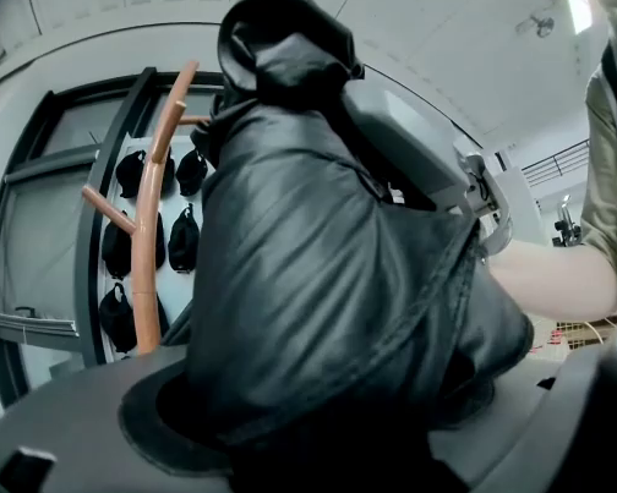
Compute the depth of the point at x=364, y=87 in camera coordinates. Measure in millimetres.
66 millimeters
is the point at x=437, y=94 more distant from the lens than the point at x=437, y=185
Yes
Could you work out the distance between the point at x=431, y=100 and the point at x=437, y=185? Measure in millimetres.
2162 millimeters
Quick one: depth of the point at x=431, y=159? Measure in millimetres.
78 millimeters
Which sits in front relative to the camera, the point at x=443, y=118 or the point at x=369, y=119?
The point at x=369, y=119
